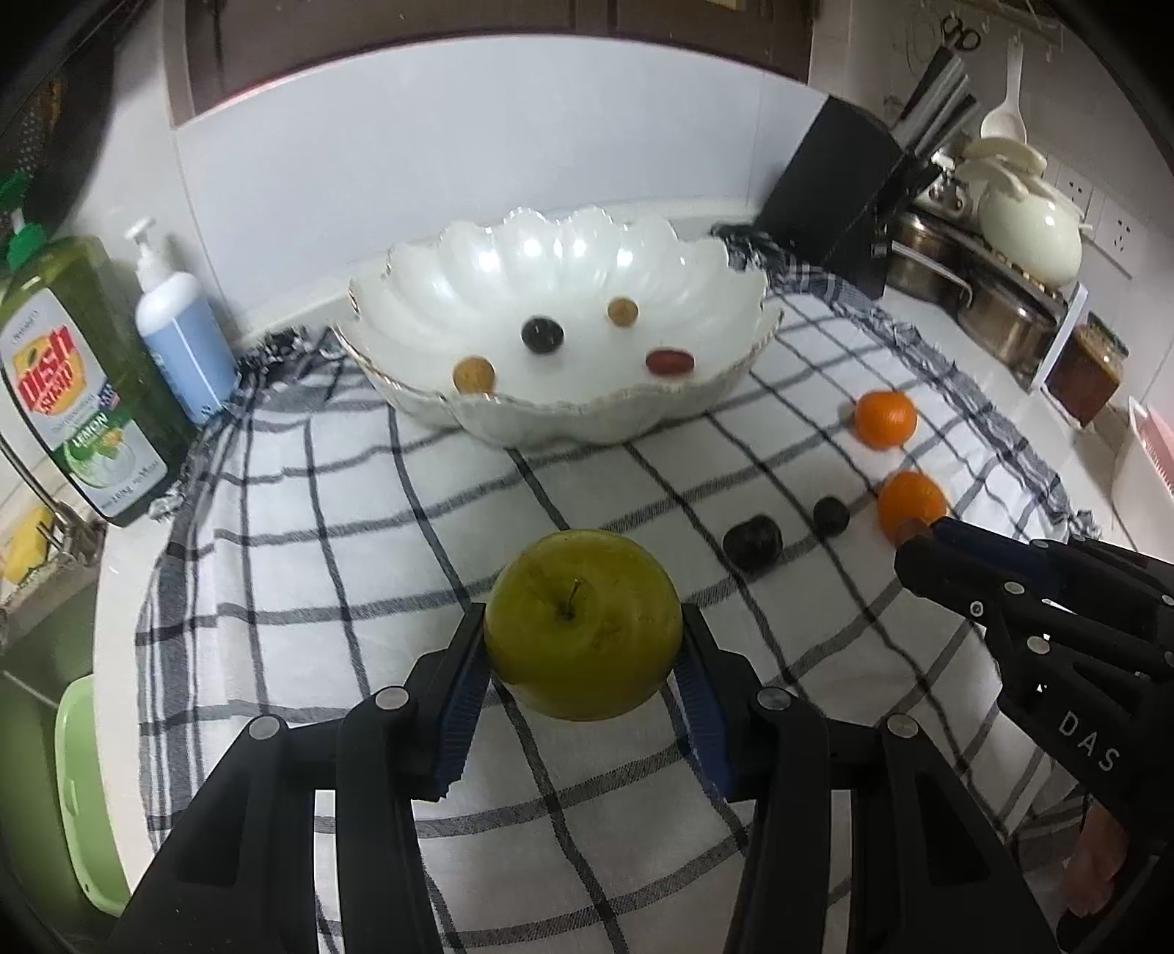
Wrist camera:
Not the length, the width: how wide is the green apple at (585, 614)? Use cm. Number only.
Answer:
4.5
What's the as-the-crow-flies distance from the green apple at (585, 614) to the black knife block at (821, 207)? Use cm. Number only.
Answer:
50.5
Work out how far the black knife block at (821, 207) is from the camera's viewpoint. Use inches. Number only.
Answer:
14.2
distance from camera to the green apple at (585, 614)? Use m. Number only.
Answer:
0.092
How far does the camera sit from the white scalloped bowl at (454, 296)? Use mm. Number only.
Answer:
328
